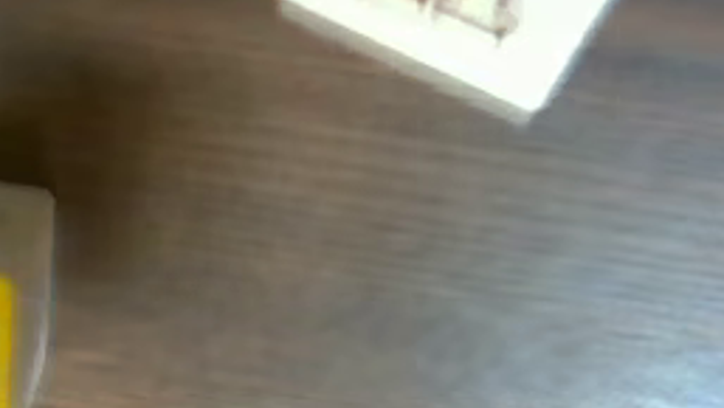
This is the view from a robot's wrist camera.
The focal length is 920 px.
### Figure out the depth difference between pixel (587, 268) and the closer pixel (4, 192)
23 millimeters

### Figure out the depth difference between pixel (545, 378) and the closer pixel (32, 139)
26 millimeters

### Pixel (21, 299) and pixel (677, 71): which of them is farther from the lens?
pixel (677, 71)

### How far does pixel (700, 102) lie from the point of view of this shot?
137 millimeters

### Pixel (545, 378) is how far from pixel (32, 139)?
86 millimeters

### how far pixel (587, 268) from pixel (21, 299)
82 millimeters

